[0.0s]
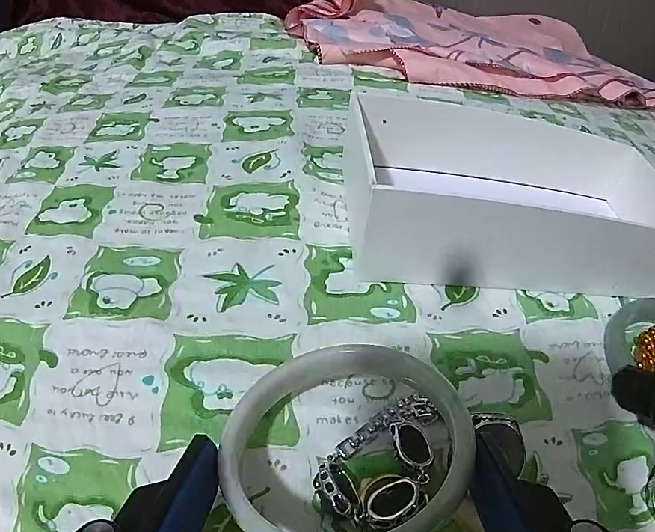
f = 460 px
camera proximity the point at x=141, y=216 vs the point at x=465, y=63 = point at x=141, y=216
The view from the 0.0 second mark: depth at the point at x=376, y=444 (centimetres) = 13.6
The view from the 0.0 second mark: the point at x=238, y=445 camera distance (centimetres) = 11.6
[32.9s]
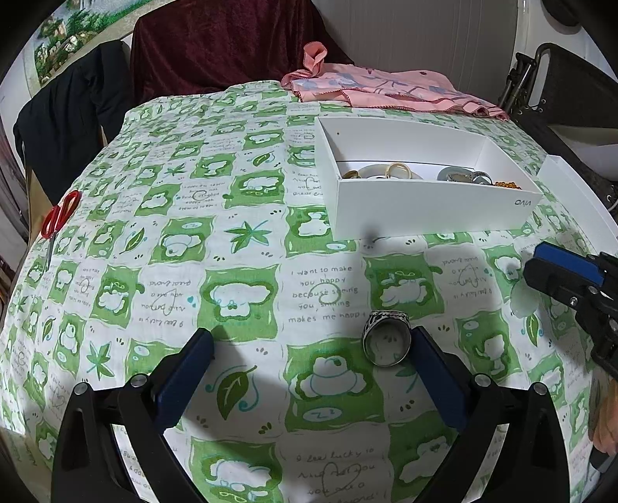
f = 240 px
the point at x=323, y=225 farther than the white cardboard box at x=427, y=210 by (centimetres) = 2.4
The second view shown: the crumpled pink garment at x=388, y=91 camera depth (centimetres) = 30.7
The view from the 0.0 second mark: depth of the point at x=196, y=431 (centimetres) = 13.3
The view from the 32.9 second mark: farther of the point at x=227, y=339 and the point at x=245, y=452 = point at x=227, y=339
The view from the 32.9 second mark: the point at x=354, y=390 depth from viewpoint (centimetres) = 9.4
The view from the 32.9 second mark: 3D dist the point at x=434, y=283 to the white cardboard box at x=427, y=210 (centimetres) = 4.5
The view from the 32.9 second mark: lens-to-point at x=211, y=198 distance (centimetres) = 17.9
